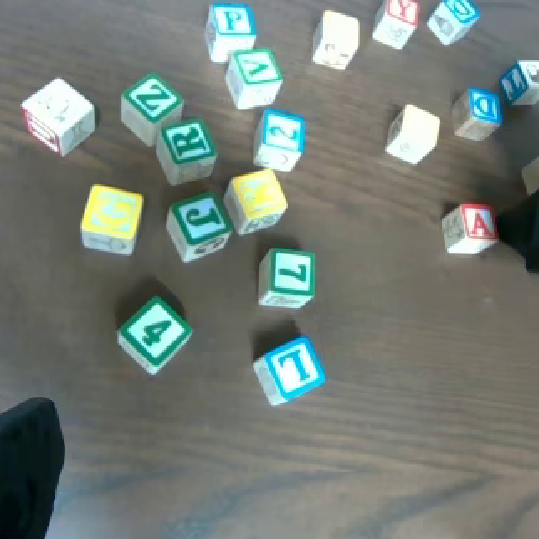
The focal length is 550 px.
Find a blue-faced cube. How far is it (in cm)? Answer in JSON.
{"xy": [456, 14], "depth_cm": 49.3}
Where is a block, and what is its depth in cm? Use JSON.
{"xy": [57, 111], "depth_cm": 33.4}
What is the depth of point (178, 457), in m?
0.32
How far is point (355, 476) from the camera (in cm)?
34.6
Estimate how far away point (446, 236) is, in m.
0.43
